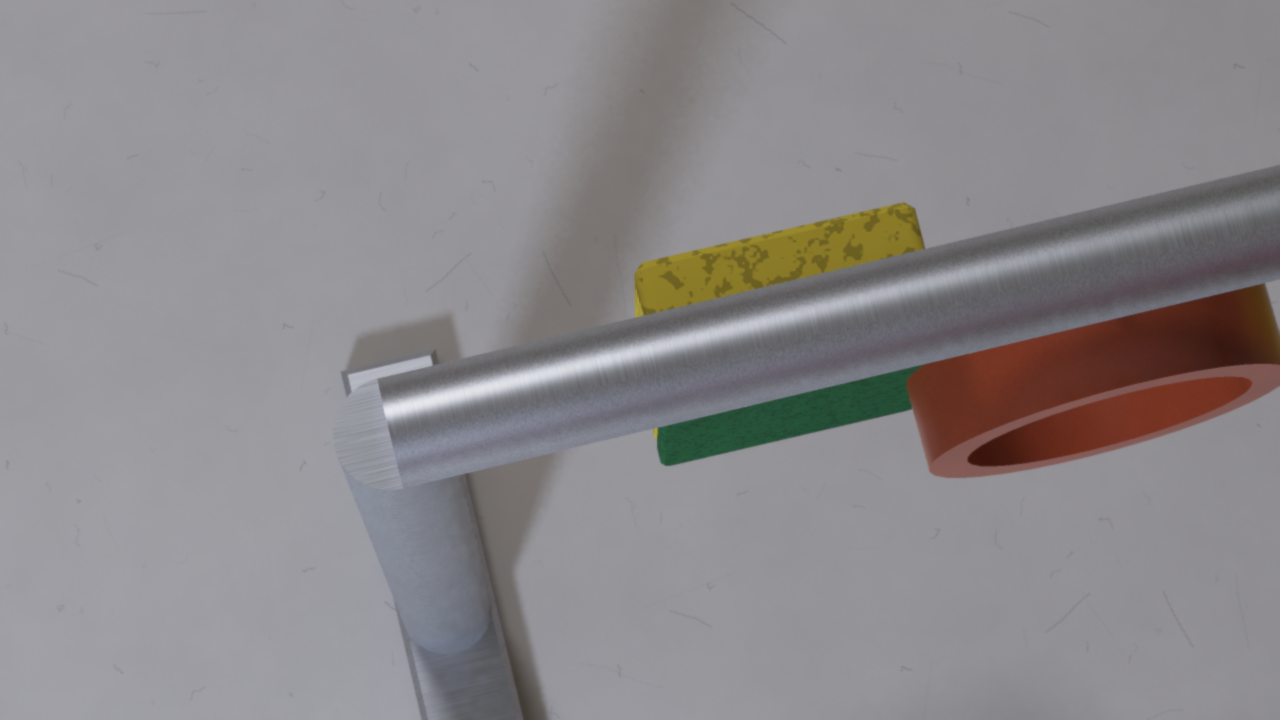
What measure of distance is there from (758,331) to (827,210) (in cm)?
33.0

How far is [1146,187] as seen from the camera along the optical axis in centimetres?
132.1

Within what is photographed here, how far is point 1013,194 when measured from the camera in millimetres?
1321

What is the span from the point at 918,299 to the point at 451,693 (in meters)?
0.328

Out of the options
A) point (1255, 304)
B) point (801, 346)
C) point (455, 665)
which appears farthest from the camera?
point (455, 665)

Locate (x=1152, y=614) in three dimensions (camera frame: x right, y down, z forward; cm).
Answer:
(15.7, 7.8, 129.4)

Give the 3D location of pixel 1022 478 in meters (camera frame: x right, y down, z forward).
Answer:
(0.118, 0.037, 1.303)

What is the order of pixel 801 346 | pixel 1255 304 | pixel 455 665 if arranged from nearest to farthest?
pixel 801 346
pixel 1255 304
pixel 455 665

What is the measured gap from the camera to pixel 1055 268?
99.7cm

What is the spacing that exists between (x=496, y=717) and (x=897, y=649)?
125mm

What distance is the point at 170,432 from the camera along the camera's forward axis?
4.285ft

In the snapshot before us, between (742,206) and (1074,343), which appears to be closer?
(1074,343)

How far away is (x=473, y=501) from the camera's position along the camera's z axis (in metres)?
1.301

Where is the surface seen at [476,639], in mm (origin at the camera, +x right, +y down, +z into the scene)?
(-49, 84, 1275)

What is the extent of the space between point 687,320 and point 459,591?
0.204 m

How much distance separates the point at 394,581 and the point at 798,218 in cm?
22.6

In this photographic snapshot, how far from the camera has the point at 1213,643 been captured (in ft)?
4.239

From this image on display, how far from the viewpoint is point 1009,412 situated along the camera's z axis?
1.052 metres

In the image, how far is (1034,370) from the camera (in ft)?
3.441

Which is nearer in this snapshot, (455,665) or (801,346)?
(801,346)

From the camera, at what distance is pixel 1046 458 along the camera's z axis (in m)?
1.124

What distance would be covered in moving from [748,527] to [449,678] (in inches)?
4.09
